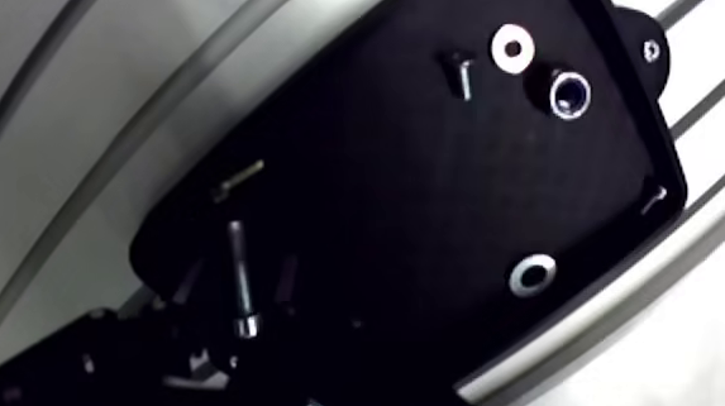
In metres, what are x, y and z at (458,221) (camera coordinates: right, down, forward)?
(0.039, 0.007, 0.193)

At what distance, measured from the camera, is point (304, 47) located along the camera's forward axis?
16.0cm

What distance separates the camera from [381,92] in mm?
166

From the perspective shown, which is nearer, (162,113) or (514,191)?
(162,113)

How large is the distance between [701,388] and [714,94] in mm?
225

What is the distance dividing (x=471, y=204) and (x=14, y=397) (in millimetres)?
169

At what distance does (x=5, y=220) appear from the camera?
0.172m

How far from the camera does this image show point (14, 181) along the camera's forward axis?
0.165 meters

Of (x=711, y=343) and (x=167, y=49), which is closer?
(x=167, y=49)

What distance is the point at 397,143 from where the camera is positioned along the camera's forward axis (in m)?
0.176

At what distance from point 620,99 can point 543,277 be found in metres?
0.087

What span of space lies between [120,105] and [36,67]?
1.64 inches

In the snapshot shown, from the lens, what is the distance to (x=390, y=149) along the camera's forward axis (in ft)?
0.578

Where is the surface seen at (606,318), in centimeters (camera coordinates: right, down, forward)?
(13.6, 6.2, 23.8)

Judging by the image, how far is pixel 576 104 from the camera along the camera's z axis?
0.539 feet

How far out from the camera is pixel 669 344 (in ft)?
0.807

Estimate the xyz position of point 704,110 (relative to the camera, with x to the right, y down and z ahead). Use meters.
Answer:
(0.166, -0.047, 0.189)

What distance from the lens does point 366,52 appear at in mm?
159

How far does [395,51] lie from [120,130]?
10.4cm

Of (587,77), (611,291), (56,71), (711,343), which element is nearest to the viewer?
(56,71)

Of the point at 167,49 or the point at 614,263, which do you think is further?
the point at 614,263

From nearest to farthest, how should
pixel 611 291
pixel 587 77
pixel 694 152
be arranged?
pixel 587 77
pixel 694 152
pixel 611 291

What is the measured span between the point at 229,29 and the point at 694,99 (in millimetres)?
202
